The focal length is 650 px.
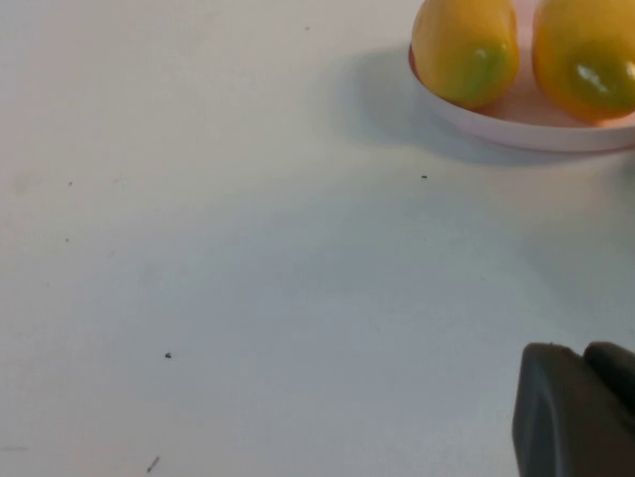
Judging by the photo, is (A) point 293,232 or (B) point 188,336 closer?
(B) point 188,336

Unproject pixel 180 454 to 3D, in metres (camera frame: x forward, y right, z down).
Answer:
(0.244, -0.051, 0.081)

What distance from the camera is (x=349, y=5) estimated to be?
0.55 m

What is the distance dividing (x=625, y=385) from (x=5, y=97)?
48.2 cm

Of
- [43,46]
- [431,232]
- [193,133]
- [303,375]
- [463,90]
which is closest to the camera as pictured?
[303,375]

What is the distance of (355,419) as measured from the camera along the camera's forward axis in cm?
25.0

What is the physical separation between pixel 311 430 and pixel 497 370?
0.08 meters

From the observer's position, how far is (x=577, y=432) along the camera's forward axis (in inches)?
3.01

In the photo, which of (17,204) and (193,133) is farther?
(193,133)

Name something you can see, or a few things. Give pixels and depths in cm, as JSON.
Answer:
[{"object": "pink plate", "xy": [540, 123], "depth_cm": 38.5}]

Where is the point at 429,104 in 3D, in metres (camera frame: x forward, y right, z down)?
(0.397, 0.067, -0.081)

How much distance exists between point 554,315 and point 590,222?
0.07 m

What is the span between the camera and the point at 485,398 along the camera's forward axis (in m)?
0.25

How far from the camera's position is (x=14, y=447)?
252mm

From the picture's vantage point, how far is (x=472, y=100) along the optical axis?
0.38 metres

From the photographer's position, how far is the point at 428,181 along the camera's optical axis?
1.187ft

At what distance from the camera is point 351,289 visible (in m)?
0.30

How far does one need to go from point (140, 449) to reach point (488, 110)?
27.6 cm
